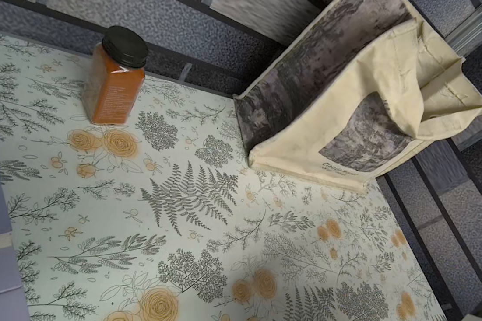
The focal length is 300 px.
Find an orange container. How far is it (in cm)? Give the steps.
Pixel: (117, 68)
Edge pixels: (102, 124), (128, 29)
Apparent size = √((128 - 102)² + (124 - 29)²) = 98 px
Real size ≈ 10.8 cm
Distance from the camera = focal length · real size / apparent size = 300 · 10.8 / 98 = 33.1 cm
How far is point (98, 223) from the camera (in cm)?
30.8
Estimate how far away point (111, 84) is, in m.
0.318
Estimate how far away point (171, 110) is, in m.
0.453
